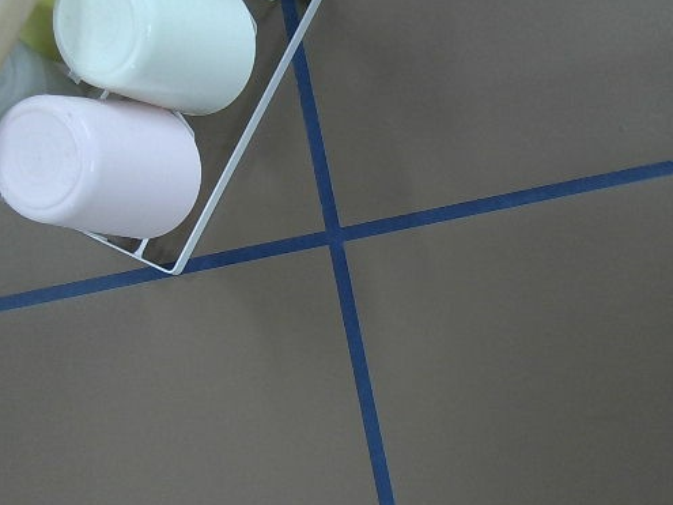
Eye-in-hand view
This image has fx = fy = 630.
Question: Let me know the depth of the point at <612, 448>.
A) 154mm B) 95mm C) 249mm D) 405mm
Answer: D

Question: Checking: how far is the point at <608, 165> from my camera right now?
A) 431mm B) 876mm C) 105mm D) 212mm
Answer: A

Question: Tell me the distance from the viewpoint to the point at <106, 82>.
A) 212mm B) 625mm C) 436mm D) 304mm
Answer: D

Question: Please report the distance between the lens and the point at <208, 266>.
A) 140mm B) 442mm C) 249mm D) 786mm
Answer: B

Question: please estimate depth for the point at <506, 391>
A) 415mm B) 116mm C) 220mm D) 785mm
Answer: A

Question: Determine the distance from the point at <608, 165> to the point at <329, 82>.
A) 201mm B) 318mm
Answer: A

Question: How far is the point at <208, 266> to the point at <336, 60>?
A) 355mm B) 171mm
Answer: B

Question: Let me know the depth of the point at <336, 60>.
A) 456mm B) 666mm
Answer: A

